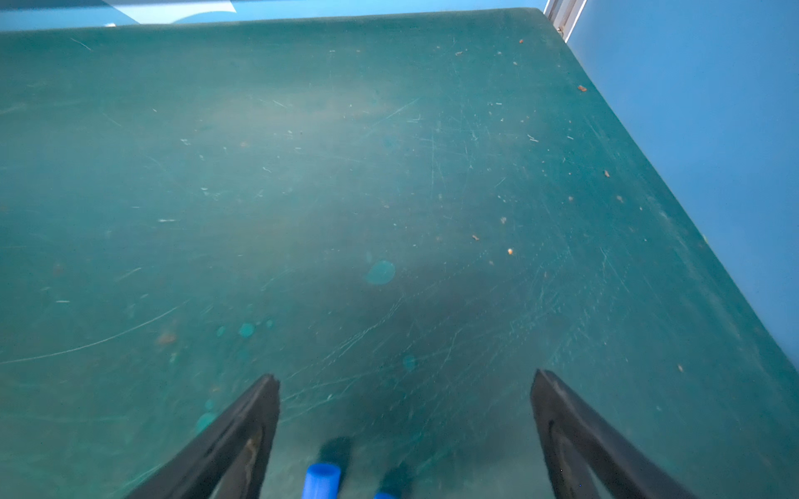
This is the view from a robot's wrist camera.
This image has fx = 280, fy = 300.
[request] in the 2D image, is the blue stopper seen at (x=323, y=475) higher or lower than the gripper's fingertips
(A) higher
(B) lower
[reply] B
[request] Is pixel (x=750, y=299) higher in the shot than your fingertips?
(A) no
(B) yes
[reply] B
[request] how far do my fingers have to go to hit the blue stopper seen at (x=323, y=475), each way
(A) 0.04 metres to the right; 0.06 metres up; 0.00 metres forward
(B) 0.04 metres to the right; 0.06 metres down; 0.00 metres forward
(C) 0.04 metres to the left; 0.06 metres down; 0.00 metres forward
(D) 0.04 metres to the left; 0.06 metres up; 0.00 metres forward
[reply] C
